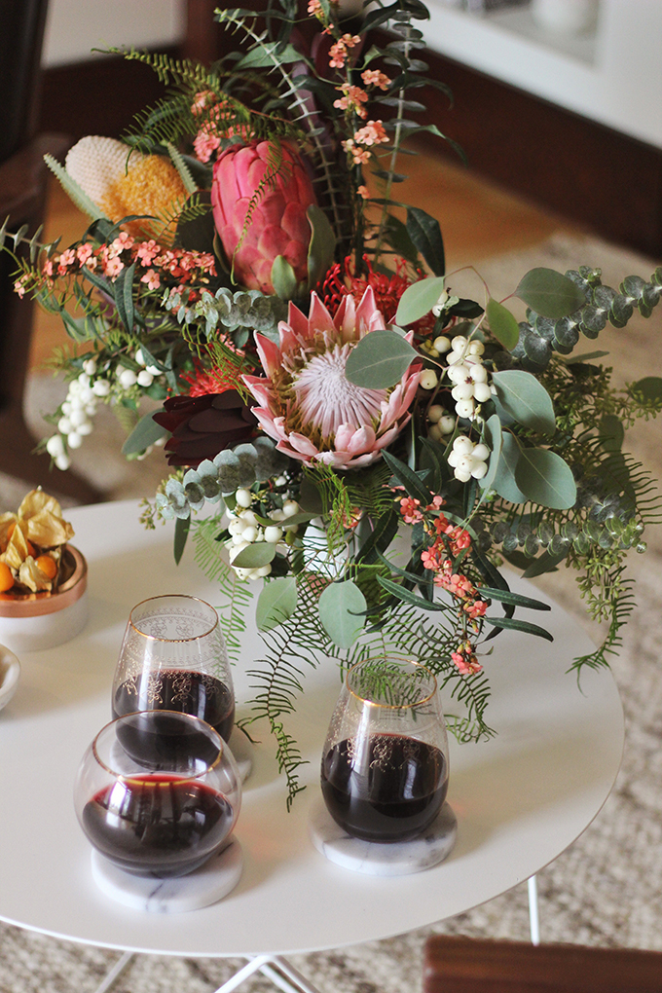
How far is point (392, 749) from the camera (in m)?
1.42
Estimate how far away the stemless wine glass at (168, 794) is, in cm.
137.5
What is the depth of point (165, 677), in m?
1.48
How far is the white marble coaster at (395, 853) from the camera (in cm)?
144.3
